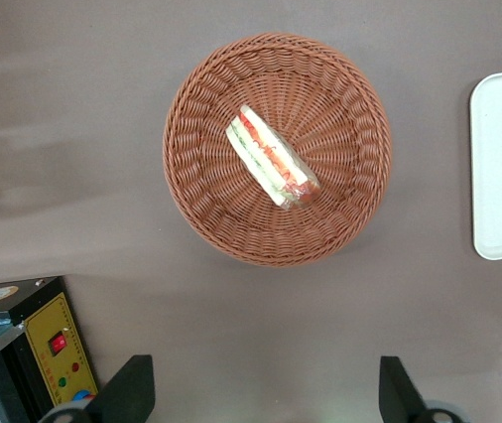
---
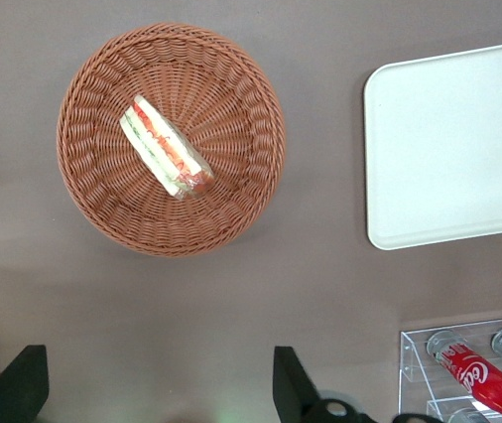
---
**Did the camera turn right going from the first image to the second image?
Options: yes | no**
yes

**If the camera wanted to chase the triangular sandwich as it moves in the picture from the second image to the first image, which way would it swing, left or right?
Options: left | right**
right

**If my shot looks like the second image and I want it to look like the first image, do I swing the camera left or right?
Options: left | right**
left

